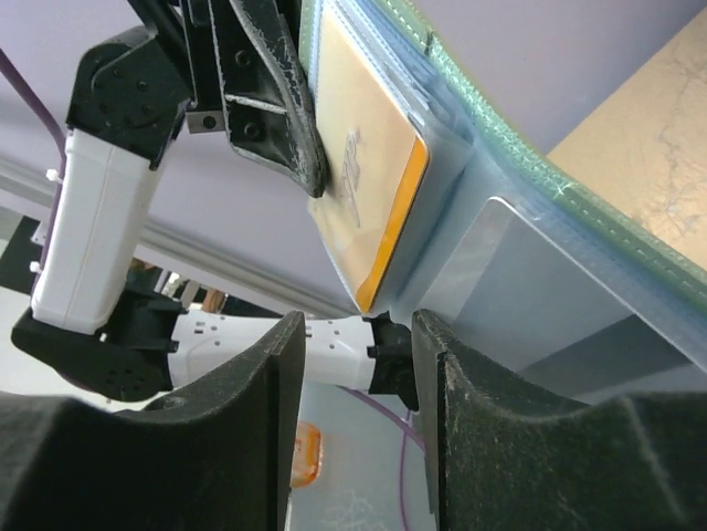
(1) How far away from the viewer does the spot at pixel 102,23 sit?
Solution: About 49.2 centimetres
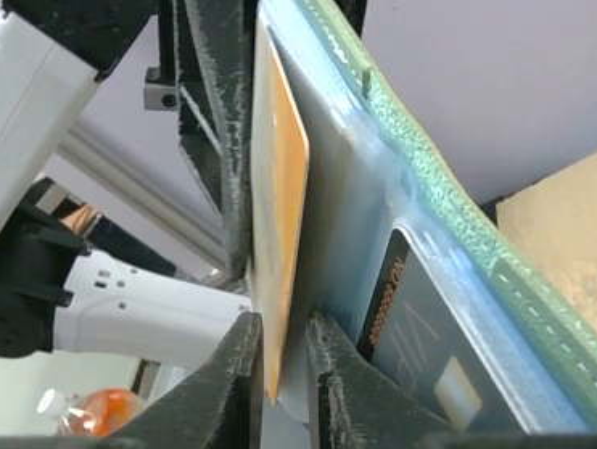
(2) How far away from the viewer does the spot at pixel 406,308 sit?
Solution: About 10.9 centimetres
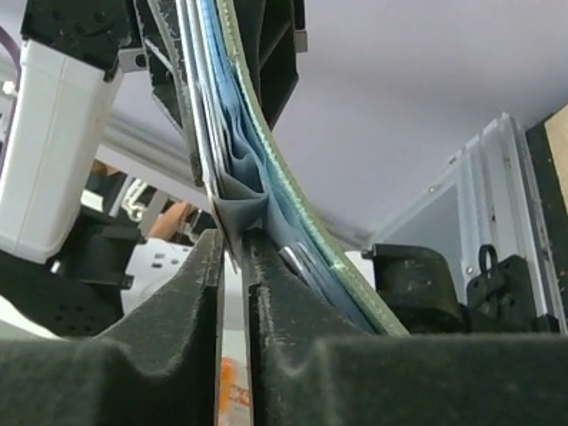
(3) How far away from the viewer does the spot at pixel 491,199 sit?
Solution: About 62.7 centimetres
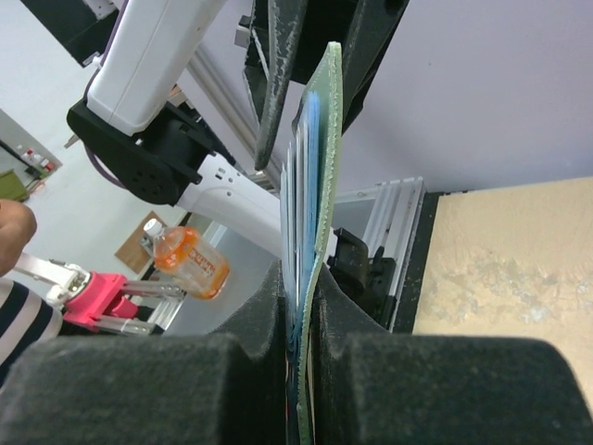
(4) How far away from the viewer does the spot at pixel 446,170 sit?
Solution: About 67.0 centimetres
